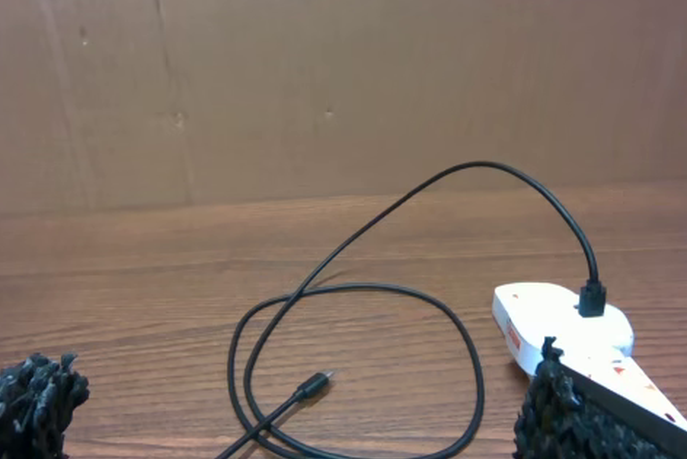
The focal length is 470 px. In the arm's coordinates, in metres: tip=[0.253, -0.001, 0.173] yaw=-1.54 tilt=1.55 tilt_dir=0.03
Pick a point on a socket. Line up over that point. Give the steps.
Socket: pixel (568, 331)
Going straight down, the gripper lands: below the picture
Offset right in the picture ≈ 0.154 m
Offset up in the picture ≈ 0.155 m
Picture right, in the arm's axes = (cos(yaw), sin(yaw)) = (cos(-1.54), sin(-1.54)) = (0.031, -1.000)
Picture up, in the arm's axes = (-sin(yaw), cos(yaw)) = (1.000, 0.031)
Move = offset right × picture right + offset up × picture up = 0.154 × (0.031, -1.000) + 0.155 × (1.000, 0.031) = (0.160, -0.149) m
New position = tip + move = (0.253, -0.001) + (0.160, -0.149) = (0.413, -0.150) m
Distance to move = √(0.160² + (-0.149)²) = 0.219 m
Lined up to begin with (within 0.02 m)? 0.219 ≥ 0.02, so no
